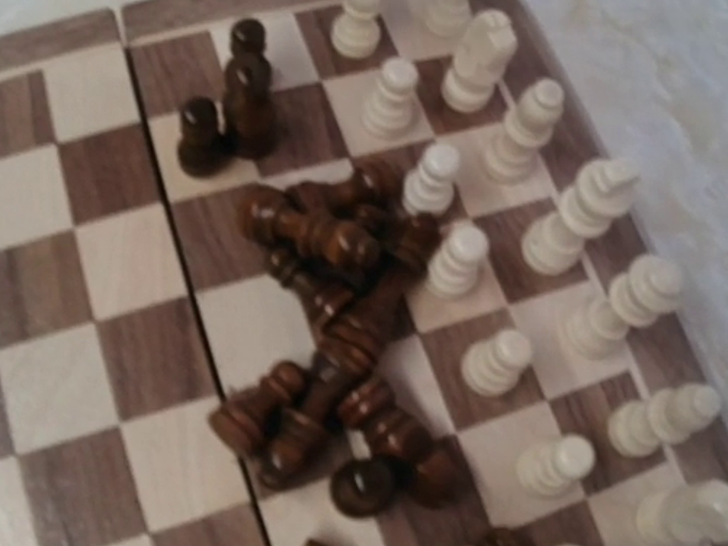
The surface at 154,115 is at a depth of 22.9 centimetres.
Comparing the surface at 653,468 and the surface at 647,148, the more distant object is the surface at 647,148.
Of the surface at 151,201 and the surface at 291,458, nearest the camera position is the surface at 291,458.
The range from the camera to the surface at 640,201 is 27.3 centimetres.
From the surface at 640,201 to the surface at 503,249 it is 7.8 centimetres.
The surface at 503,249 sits 22.9 centimetres from the camera.
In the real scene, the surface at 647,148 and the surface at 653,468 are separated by 13.3 centimetres, point to point.
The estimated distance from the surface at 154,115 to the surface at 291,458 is 11.8 centimetres.
